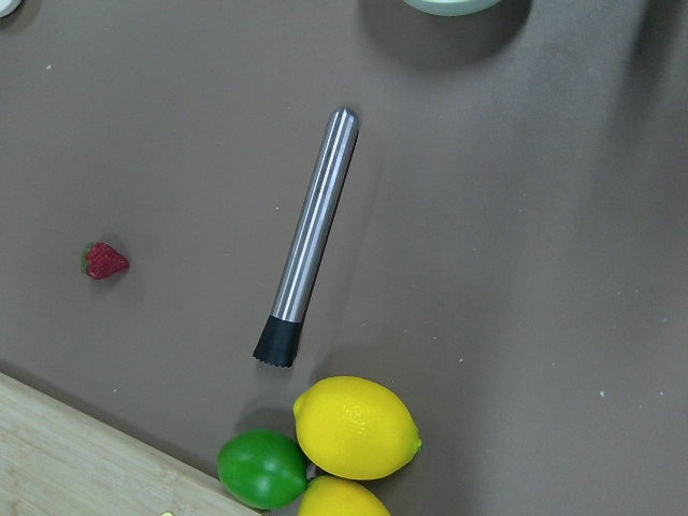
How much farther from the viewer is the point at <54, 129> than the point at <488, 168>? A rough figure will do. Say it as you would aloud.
One hundred two millimetres
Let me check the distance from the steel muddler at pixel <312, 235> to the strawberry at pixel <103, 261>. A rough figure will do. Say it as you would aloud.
One hundred eighty-six millimetres
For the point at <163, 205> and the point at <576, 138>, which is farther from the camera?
The point at <163, 205>
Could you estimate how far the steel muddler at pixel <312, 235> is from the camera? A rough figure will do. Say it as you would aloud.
Three hundred eighty-five millimetres
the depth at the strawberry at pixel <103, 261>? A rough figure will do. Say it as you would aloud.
Four hundred twenty-five millimetres
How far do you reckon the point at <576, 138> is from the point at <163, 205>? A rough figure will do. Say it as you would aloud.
Three hundred forty-one millimetres
